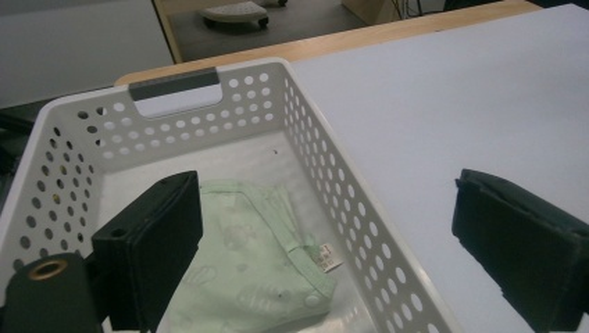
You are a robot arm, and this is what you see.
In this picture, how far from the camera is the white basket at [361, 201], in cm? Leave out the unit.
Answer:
18.7
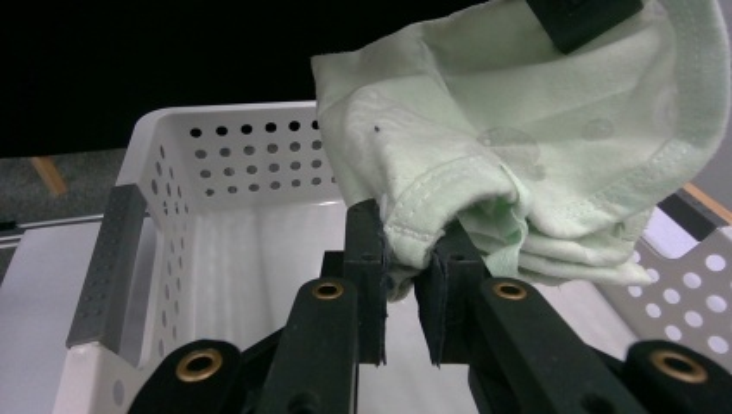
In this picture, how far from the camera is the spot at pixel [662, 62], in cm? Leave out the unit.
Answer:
9.1
